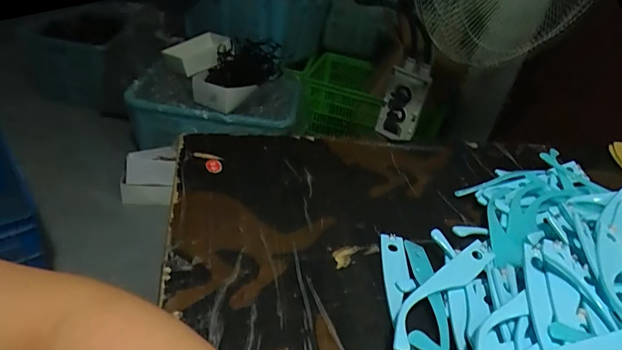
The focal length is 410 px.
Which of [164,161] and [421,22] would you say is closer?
[421,22]

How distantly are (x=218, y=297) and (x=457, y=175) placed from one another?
1.001ft

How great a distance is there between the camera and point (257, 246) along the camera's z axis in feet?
1.08

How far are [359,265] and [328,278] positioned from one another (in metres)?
0.03

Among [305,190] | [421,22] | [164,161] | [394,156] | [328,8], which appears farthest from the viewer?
[328,8]

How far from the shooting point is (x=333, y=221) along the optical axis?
37.1cm

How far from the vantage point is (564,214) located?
0.37 m

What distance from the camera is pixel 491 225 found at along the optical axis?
373 millimetres

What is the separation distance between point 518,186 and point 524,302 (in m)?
0.19

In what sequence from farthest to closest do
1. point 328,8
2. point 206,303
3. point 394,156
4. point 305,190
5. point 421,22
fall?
point 328,8
point 421,22
point 394,156
point 305,190
point 206,303

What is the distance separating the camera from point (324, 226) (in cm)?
36.3

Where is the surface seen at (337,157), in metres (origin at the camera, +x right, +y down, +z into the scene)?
(0.031, -0.021, 0.468)

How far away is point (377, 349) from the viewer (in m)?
0.27

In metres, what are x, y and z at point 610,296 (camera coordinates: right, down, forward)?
(0.216, 0.088, 0.294)

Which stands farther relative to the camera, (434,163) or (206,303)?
(434,163)

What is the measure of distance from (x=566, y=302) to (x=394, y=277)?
120 mm

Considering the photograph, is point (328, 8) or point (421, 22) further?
point (328, 8)

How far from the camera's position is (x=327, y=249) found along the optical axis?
344 millimetres

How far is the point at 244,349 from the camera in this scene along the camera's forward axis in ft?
0.86

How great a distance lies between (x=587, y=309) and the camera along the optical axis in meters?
0.28

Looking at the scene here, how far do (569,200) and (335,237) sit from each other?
24.1 cm

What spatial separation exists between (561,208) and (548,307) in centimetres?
12.9

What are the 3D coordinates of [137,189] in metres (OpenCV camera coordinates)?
(-0.626, 0.054, 1.468)
